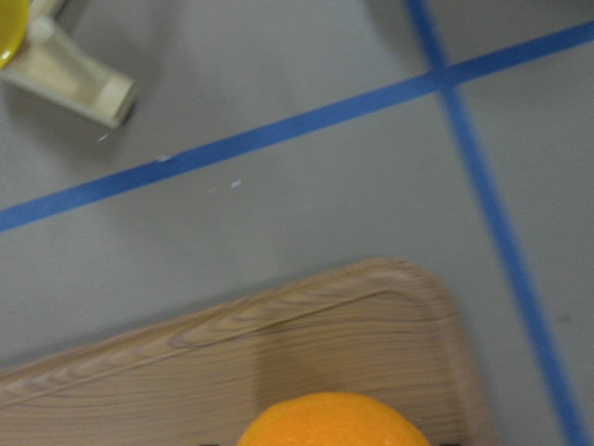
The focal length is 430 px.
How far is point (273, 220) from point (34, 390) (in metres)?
0.12

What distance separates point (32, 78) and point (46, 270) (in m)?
0.08

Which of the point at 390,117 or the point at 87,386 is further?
the point at 390,117

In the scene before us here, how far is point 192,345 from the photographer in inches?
6.97

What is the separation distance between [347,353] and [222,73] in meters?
0.14

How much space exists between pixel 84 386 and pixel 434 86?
20.3 cm

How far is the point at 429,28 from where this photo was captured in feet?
0.69

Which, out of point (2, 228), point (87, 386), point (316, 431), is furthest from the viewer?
point (2, 228)

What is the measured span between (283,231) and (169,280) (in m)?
0.06

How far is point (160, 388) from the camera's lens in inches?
6.85

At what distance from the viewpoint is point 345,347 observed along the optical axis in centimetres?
17.8

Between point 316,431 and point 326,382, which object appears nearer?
point 316,431

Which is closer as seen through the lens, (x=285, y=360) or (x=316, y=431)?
(x=316, y=431)

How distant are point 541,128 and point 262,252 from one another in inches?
5.67

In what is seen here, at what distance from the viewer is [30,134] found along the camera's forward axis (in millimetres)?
203

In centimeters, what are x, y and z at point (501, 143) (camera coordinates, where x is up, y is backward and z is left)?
(3.8, -20.3, -9.6)

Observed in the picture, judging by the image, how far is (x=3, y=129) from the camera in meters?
0.20

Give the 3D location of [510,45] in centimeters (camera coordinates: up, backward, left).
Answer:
(8.7, -20.9, -10.4)

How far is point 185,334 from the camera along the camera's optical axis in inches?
7.00

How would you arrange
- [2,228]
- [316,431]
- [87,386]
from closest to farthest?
1. [316,431]
2. [87,386]
3. [2,228]

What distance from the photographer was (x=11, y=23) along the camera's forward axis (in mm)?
167

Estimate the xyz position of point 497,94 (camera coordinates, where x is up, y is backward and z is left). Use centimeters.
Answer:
(6.2, -20.6, -9.6)

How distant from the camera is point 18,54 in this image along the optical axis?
0.582ft
